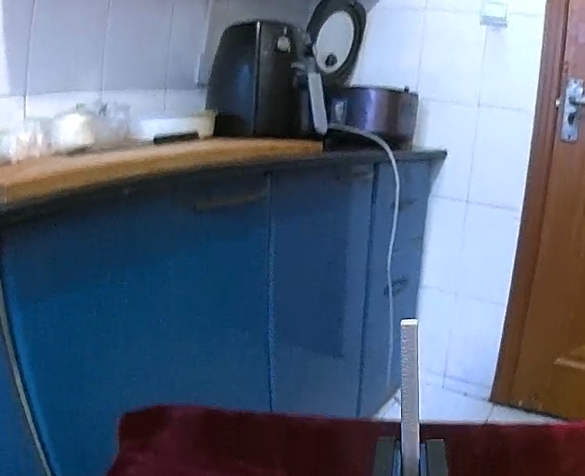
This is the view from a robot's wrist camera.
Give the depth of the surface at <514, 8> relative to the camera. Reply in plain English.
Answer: It's roughly 1.20 meters from the lens.
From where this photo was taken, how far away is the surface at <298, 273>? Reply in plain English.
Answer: Its depth is about 0.92 meters.
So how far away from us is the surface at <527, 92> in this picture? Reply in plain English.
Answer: 1.23 meters from the camera.
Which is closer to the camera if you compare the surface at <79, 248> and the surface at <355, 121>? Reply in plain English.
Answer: The surface at <79, 248> is closest.
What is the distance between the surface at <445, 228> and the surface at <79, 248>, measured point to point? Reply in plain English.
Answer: That's roughly 1.16 meters.
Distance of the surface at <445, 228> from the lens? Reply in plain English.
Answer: About 1.44 meters from the camera.
